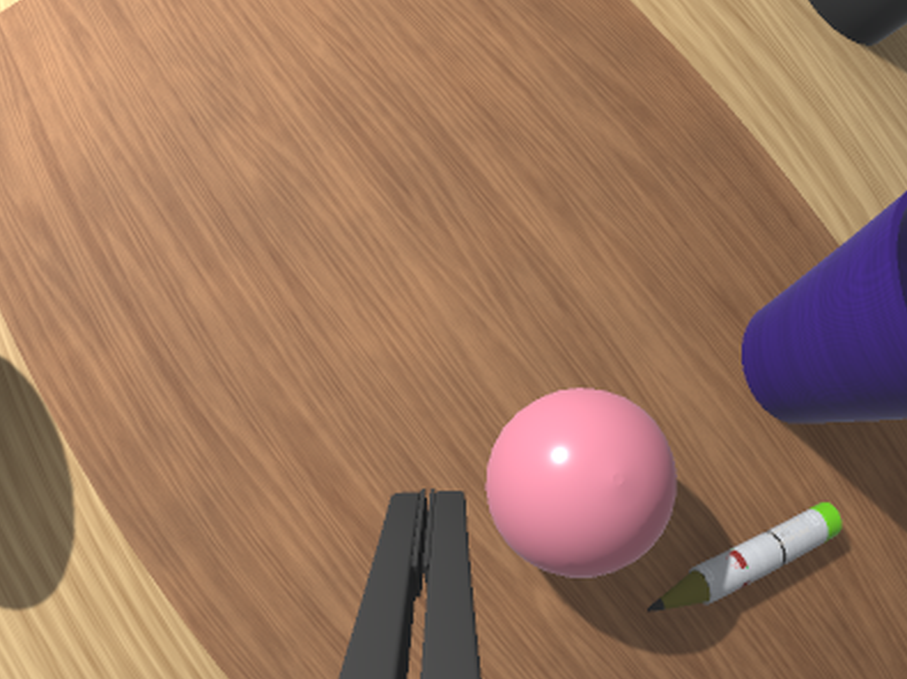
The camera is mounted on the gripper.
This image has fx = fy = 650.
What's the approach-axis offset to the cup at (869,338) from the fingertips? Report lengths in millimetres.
49 mm ahead.
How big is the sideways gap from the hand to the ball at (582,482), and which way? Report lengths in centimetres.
It comes to 3.6 cm to the right.
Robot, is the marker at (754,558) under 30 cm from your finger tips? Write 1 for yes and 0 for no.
1
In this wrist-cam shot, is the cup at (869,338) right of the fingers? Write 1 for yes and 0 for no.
1
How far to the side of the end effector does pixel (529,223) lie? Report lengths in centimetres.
It comes to 3.1 cm to the right.
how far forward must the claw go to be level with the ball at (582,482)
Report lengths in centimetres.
4.1 cm ahead.
